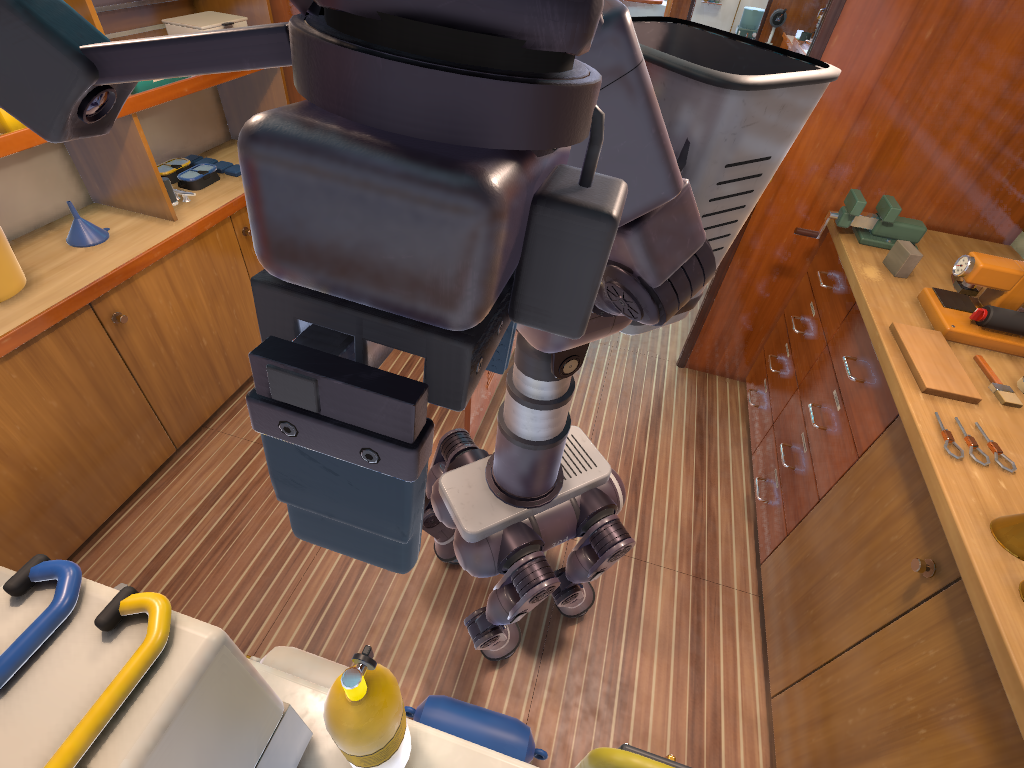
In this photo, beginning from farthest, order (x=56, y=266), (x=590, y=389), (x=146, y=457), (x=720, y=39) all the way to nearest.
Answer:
(x=590, y=389)
(x=146, y=457)
(x=56, y=266)
(x=720, y=39)

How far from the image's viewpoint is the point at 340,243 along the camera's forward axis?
9.8cm

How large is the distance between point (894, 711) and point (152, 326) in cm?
220.6

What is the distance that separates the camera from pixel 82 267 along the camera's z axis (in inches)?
60.16

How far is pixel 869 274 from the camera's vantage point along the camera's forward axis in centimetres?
154.1

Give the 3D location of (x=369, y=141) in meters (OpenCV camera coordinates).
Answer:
(-0.026, -0.044, 0.091)

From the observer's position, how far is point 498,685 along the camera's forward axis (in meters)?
1.456

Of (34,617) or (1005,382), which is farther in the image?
(1005,382)

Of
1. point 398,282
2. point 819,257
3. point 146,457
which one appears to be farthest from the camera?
point 819,257

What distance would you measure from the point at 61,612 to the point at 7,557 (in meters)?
1.215

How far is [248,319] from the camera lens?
210.8 centimetres

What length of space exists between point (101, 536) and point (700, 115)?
2079 millimetres

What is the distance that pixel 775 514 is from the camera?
172.1 cm

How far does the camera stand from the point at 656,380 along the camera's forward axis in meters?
2.465

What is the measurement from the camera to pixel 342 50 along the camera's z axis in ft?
0.299

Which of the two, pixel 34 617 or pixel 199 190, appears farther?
pixel 199 190

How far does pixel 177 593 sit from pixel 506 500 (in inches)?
45.14

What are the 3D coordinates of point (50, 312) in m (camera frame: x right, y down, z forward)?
(-1.224, -0.190, 1.337)

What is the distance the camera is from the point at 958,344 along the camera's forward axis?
1313 millimetres

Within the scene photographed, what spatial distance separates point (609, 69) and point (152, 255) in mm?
1699

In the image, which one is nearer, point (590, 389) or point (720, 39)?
point (720, 39)

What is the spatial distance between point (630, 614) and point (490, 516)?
0.772 meters

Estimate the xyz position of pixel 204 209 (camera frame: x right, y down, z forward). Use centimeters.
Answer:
(-112.4, -63.8, 184.4)
